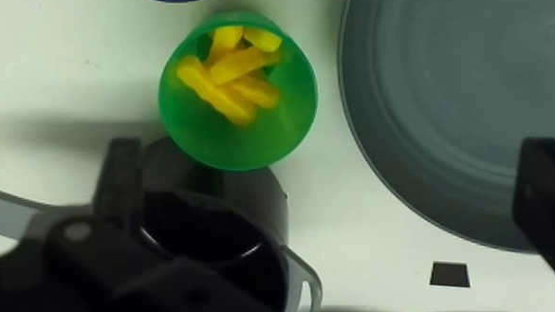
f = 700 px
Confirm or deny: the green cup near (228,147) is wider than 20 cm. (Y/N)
N

